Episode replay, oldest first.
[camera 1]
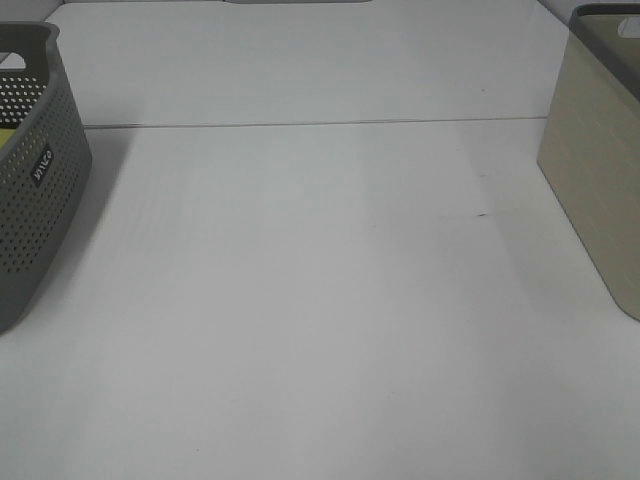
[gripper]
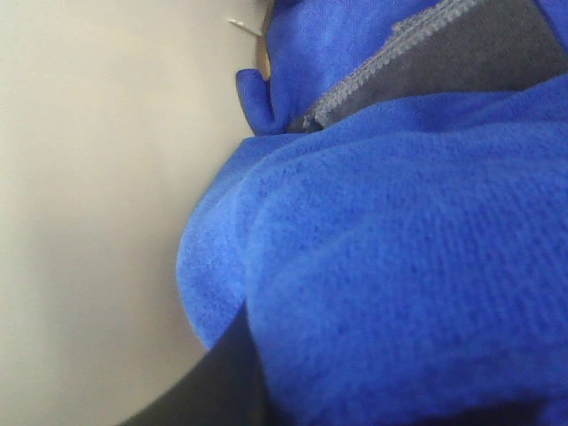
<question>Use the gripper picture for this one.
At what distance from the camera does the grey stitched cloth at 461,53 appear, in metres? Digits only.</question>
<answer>0.191</answer>
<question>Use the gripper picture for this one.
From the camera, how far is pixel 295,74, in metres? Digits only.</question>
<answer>0.238</answer>
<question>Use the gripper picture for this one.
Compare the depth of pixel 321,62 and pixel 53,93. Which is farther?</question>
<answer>pixel 321,62</answer>
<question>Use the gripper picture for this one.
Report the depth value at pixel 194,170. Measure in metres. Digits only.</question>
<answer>0.210</answer>
